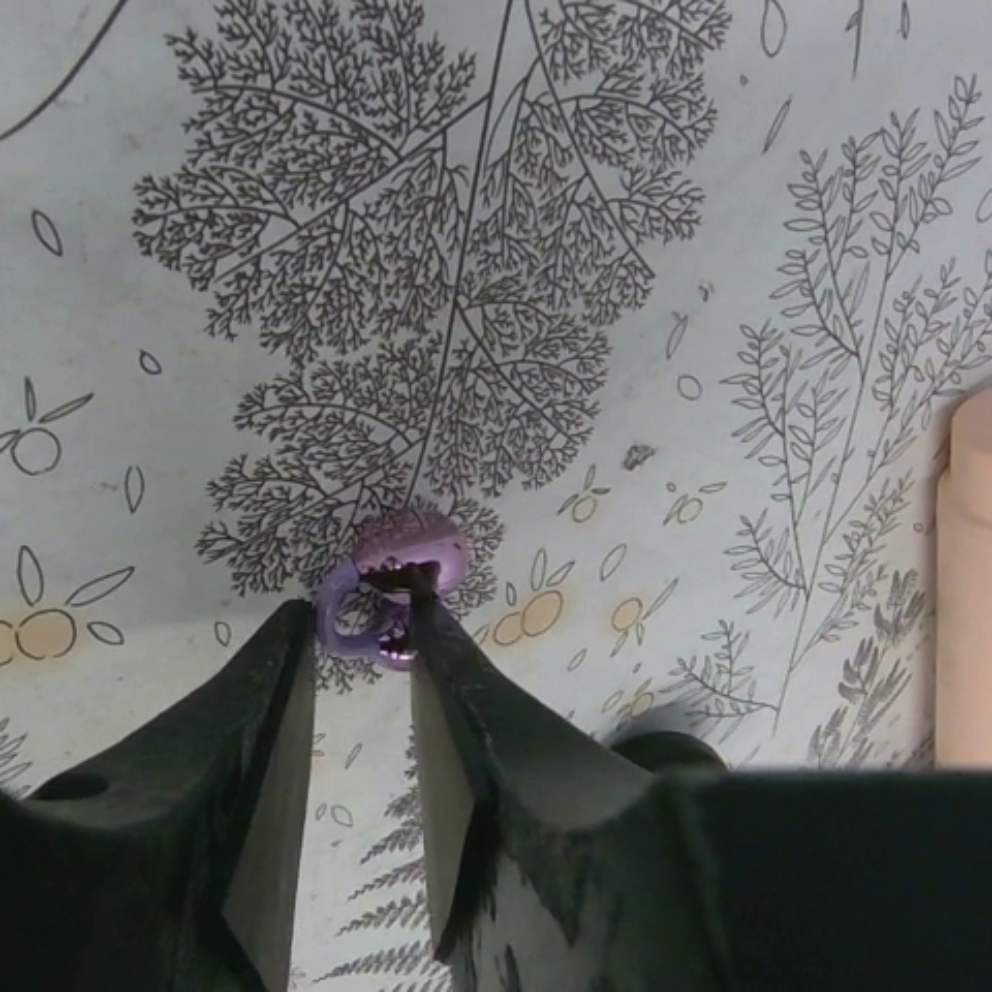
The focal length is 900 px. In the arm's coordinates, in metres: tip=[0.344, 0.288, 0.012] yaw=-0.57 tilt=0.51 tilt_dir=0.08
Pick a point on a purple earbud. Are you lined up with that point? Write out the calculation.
Purple earbud: at (404, 538)
Spot straight below the gripper: (341, 586)
Gap right in the image: about 0.011 m
Gap up in the image: about 0.006 m
Image right, in the arm's axes = (cos(yaw), sin(yaw)) = (cos(-0.57), sin(-0.57)) = (0.842, -0.540)
Image up, in the arm's axes = (-sin(yaw), cos(yaw)) = (0.540, 0.842)
Move = gap right * image right + gap up * image up = 0.011 * (0.842, -0.540) + 0.006 * (0.540, 0.842) = (0.013, -0.001) m
Goal = tip + move = (0.344, 0.288) + (0.013, -0.001) = (0.357, 0.287) m
Distance to move = sqrt(0.013^2 + (-0.001)^2) = 0.013 m
Lined up (within 0.02 m)? 0.013 < 0.02, so yes
